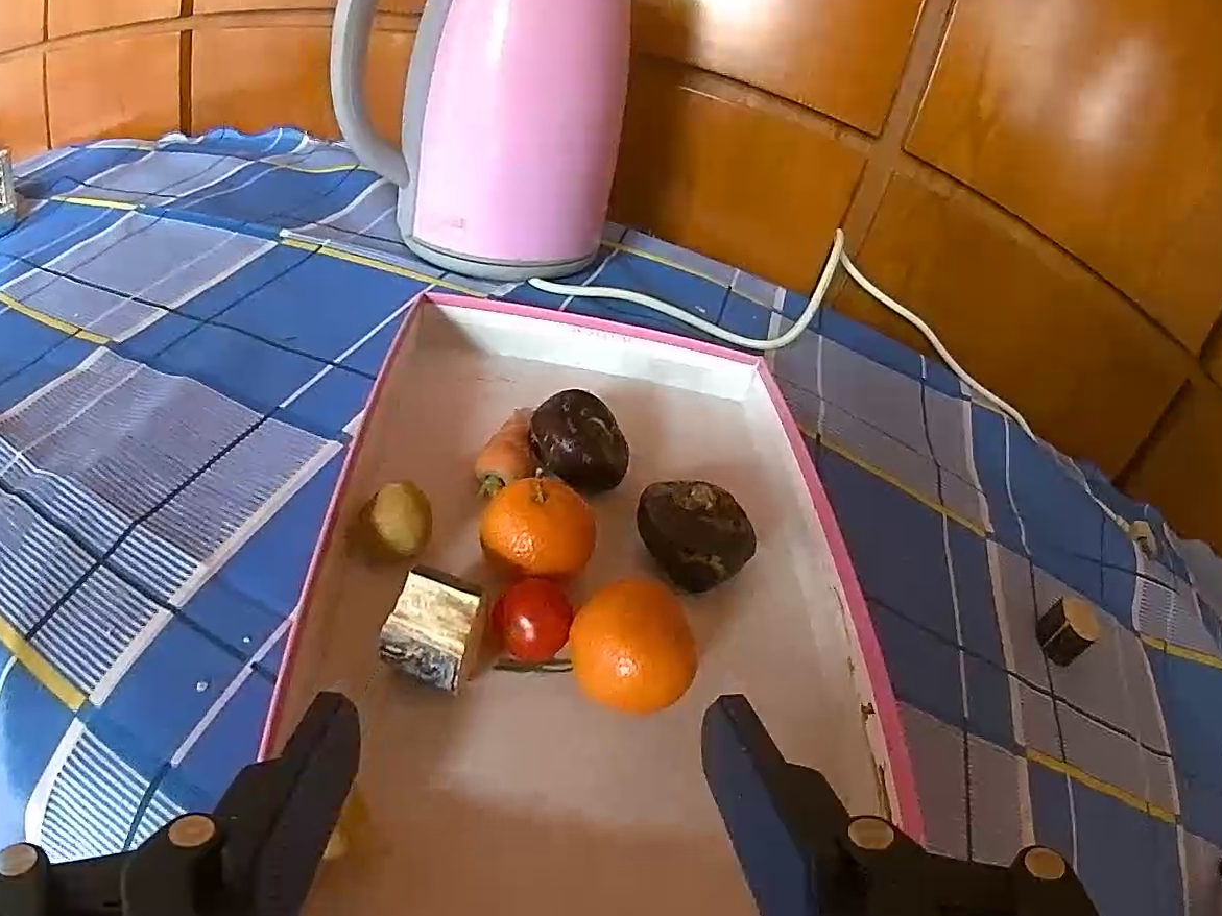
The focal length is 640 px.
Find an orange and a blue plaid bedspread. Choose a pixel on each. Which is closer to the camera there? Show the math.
Orange: pixel (628, 641), depth ≈ 17.5 cm
Blue plaid bedspread: pixel (61, 466), depth ≈ 22.1 cm
Compare the depths: 17.5 < 22.1
Closer to the camera: orange
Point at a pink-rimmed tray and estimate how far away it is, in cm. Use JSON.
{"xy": [542, 862], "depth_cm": 15.9}
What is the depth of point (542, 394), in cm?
30.3
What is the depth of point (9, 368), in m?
0.263
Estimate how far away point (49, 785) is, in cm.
14.5
